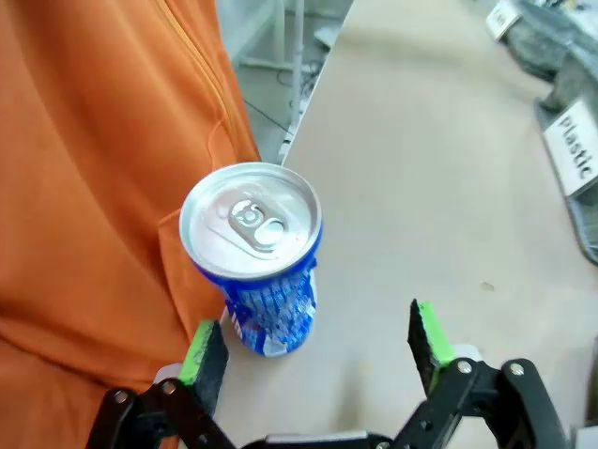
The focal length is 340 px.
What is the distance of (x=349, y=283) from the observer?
245 millimetres

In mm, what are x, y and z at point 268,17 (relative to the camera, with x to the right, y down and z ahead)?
(-224, -1498, 2144)

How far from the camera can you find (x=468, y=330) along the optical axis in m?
0.224

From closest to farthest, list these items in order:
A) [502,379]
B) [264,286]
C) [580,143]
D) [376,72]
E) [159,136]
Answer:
1. [502,379]
2. [264,286]
3. [159,136]
4. [580,143]
5. [376,72]

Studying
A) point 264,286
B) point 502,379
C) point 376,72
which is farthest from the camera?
point 376,72

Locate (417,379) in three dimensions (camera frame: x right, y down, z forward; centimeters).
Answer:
(8.0, 10.5, 20.5)

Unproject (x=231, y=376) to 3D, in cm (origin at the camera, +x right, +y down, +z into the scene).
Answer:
(-4.4, 9.9, 20.6)

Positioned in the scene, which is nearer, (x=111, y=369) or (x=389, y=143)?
(x=111, y=369)

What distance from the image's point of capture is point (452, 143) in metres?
0.333

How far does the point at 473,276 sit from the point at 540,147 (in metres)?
0.230

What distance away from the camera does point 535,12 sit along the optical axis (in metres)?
0.542

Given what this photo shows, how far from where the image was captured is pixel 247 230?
11.9 cm

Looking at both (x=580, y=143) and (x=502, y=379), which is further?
(x=580, y=143)

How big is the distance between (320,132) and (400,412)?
0.261m

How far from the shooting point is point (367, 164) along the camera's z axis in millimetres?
311

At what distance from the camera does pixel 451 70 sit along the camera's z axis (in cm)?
42.0

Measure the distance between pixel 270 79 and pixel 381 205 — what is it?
1.833 metres

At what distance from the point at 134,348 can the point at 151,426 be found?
11.6cm

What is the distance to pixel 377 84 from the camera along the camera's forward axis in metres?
0.388

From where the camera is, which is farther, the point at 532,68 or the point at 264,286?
the point at 532,68

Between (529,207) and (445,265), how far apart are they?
0.130 meters

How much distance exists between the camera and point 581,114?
0.284 meters

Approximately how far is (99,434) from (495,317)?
0.262m
